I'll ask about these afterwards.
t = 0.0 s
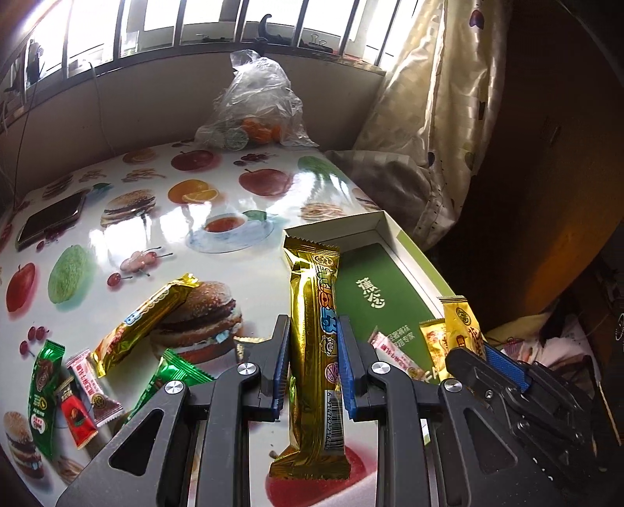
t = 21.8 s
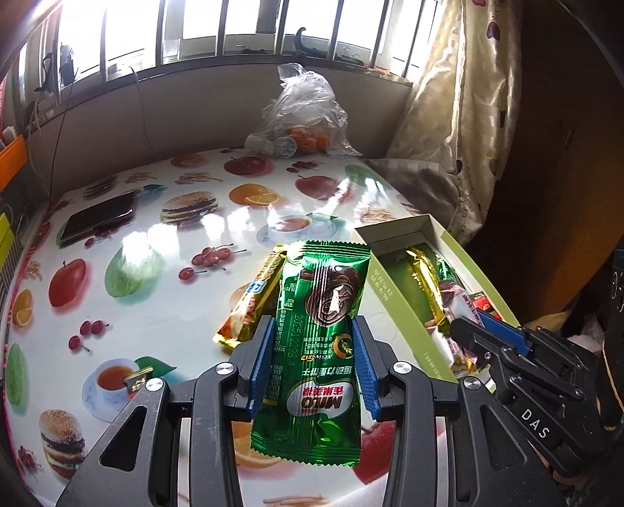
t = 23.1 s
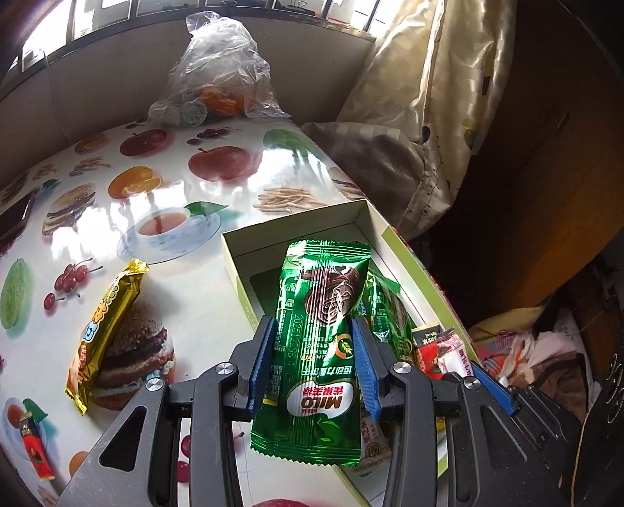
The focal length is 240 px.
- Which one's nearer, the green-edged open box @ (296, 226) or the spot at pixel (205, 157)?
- Going with the green-edged open box @ (296, 226).
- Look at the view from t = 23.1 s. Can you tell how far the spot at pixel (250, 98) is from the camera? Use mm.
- The spot at pixel (250, 98) sits about 290 mm away.
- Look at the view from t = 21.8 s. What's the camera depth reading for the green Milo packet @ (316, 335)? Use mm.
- About 110 mm from the camera.
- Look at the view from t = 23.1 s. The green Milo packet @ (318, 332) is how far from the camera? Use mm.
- Maybe 112 mm.
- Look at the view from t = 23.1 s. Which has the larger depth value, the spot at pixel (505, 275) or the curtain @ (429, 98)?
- The spot at pixel (505, 275), it's more distant.
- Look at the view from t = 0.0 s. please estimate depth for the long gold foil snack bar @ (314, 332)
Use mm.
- 104 mm, roughly.
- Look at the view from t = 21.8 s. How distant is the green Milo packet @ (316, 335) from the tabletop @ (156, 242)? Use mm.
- approx 273 mm
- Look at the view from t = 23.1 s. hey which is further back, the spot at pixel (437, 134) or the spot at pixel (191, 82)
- The spot at pixel (437, 134) is the farther one.
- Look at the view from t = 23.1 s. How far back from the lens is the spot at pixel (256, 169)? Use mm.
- Somewhere near 281 mm.
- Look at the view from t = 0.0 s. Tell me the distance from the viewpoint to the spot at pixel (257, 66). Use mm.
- The depth is 306 mm.
